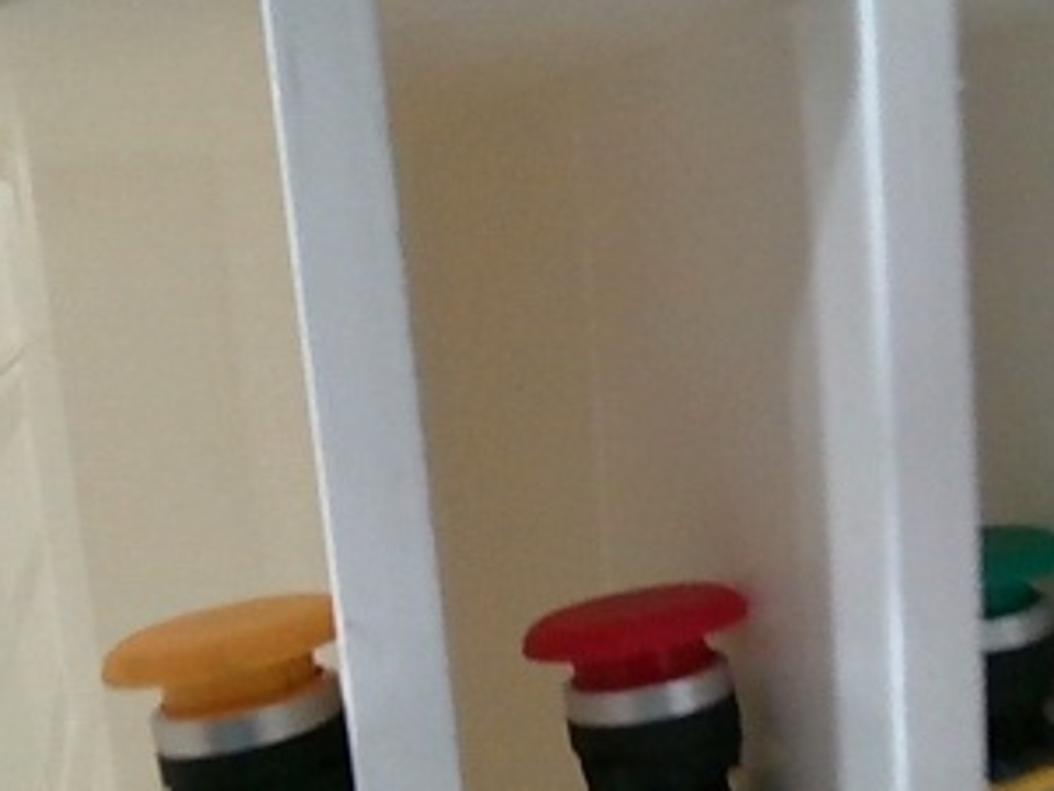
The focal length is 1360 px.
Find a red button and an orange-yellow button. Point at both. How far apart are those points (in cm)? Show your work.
Red button: at (632, 628), depth: about 22.2 cm
Orange-yellow button: at (222, 656), depth: about 19.4 cm
Gap in the image plane: about 5.9 cm
Depth gap = 22.2 - 19.4 = 2.8 cm
Total distance = sqrt(gap in the image plane^2 + depth gap^2) = sqrt(5.9^2 + 2.8^2) = 6.5 cm
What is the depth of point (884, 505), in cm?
16.5
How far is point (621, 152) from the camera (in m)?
0.24
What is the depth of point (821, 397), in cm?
18.1
